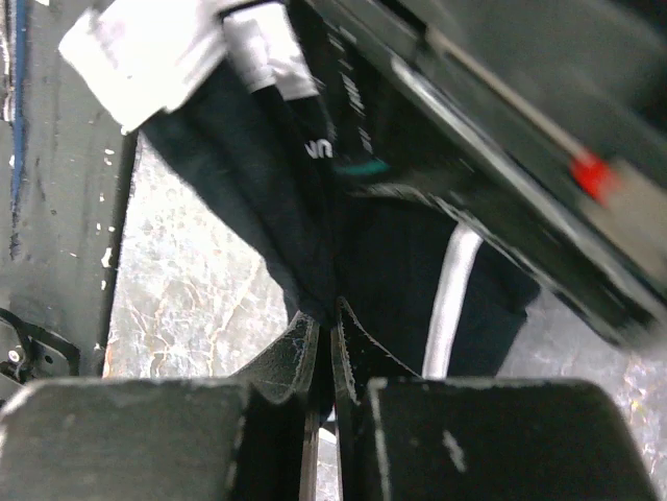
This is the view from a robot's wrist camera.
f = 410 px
i need the depth for the black cloth at pixel (272,208)
No need to be exact.
=> 112 millimeters
By how much does the camera's distance to point (127,73) exceed its distance to point (613,20)? No need to be exact.
=> 49 millimeters
quick check: point (332,482) or point (404,73) closer to cam?
=> Point (404,73)
